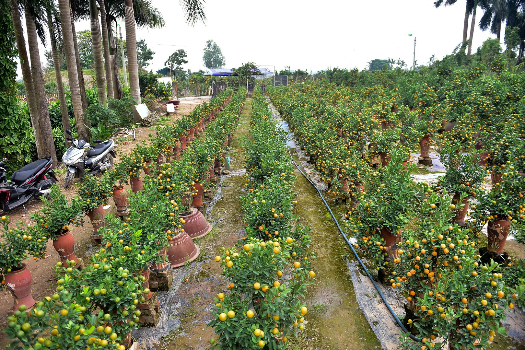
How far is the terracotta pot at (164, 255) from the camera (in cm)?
403.9
